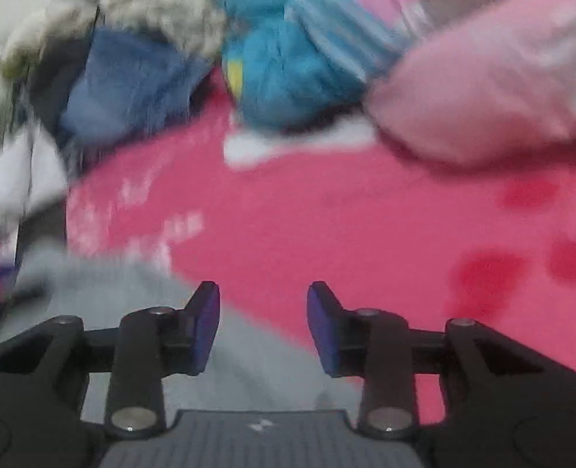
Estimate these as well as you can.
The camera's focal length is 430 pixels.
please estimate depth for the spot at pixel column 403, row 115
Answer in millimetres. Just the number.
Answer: 342
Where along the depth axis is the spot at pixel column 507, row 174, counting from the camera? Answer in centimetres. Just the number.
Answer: 33.6
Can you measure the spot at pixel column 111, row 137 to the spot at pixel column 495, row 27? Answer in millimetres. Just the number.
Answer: 581
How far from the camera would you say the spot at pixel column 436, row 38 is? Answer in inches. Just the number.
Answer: 12.4
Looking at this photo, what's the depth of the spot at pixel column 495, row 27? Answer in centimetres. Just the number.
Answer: 26.9
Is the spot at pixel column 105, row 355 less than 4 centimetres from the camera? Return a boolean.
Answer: False
